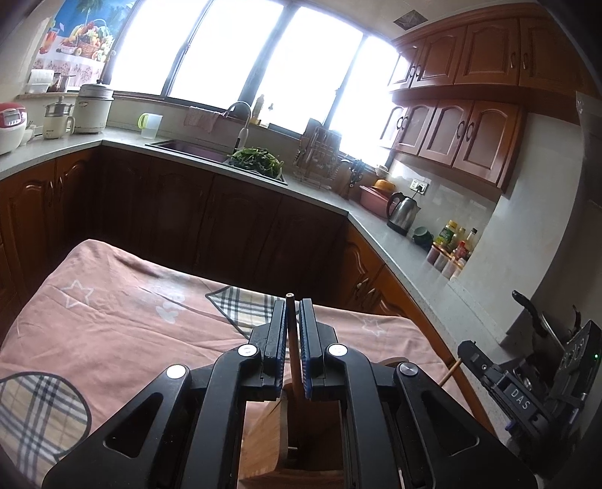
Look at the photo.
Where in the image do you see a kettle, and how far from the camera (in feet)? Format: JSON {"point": [403, 211], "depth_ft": 4.1}
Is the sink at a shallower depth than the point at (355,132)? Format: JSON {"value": true}
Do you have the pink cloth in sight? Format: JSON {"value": true}
